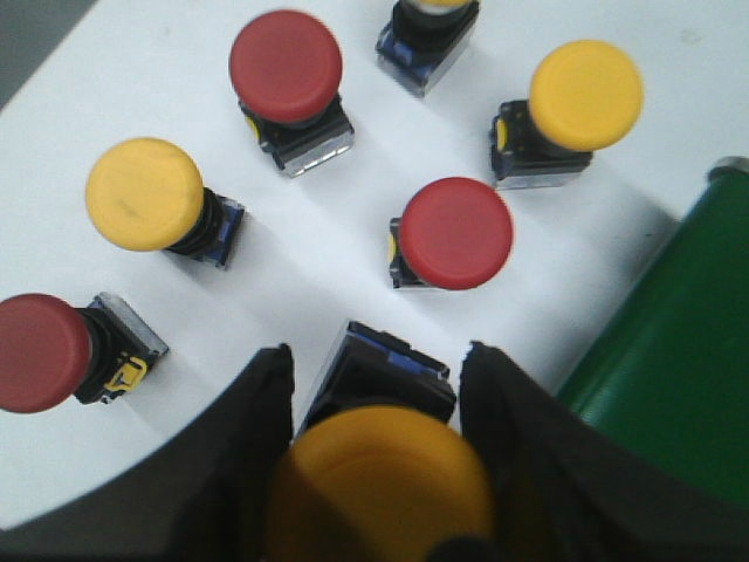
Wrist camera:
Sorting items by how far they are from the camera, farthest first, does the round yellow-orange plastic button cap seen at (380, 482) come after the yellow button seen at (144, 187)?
yes
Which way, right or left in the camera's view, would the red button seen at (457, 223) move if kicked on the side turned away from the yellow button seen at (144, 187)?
left
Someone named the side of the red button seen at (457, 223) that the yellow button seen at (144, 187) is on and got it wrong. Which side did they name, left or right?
right
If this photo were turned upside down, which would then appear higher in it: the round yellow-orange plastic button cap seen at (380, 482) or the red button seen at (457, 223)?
the round yellow-orange plastic button cap
